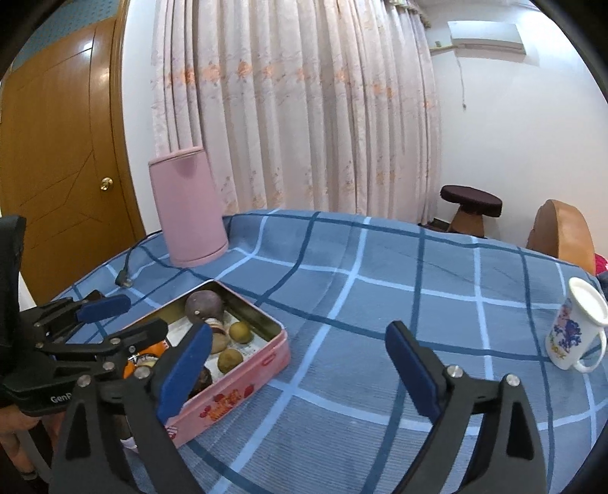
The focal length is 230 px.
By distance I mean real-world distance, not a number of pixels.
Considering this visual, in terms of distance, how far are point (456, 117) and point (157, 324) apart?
8.958 feet

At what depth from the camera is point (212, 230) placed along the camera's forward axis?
1.465 feet

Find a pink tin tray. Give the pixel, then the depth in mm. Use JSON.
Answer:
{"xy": [243, 384], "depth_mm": 188}

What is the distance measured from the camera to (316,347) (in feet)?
0.81

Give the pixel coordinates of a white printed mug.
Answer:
(574,334)

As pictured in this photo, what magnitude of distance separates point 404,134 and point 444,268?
184.9cm

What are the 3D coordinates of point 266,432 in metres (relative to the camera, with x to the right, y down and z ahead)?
(-0.027, 0.151, 0.162)

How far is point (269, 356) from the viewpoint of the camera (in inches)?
8.09

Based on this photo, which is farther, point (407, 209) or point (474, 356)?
point (407, 209)

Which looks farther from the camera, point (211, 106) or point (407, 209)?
point (407, 209)

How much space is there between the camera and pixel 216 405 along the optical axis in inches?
6.61

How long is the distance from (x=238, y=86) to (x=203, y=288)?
1.06 metres

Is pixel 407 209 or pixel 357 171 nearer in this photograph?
pixel 357 171

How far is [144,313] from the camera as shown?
310mm

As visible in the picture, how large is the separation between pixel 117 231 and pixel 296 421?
1.17 metres

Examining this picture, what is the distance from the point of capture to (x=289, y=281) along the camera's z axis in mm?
371

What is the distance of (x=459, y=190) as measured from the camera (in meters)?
1.65

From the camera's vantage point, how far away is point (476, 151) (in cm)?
163.1

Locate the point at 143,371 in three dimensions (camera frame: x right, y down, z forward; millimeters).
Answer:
(-59, 43, 68)
